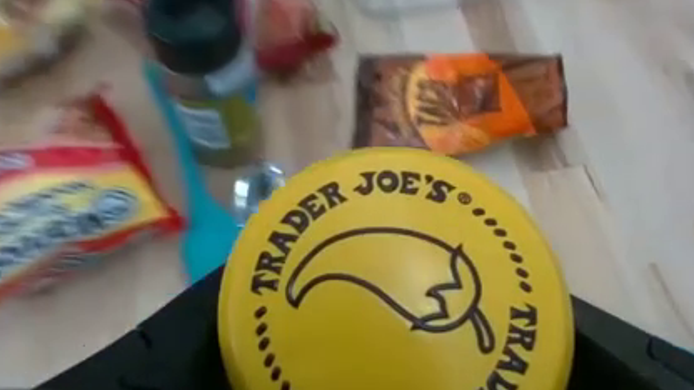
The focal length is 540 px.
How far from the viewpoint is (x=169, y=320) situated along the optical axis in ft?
0.25

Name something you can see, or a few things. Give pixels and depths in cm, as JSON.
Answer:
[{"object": "black-capped spice jar", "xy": [201, 52], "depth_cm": 23.4}, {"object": "orange-brown packet", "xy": [461, 97], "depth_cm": 33.2}]

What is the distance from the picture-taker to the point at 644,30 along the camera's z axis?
37.0 cm

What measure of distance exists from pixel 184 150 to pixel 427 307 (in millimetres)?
267

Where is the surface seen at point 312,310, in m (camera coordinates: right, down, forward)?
(-0.005, 0.016, 0.073)

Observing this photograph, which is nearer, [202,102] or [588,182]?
[202,102]

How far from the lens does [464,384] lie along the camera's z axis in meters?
0.07

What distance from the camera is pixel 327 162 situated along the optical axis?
0.273ft

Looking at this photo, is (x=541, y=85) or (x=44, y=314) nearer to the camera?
(x=44, y=314)

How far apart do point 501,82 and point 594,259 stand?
0.11m

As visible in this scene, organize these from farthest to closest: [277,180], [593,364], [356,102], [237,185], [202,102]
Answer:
[356,102], [237,185], [277,180], [202,102], [593,364]

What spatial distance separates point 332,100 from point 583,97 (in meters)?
0.16

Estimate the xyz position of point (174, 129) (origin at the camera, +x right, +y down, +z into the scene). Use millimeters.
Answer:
(-105, -40, 325)

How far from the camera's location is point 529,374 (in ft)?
0.23

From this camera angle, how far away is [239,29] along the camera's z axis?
0.24 meters

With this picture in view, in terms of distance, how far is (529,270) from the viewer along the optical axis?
76 millimetres

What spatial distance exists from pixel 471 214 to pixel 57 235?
0.23 metres

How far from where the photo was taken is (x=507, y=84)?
317mm
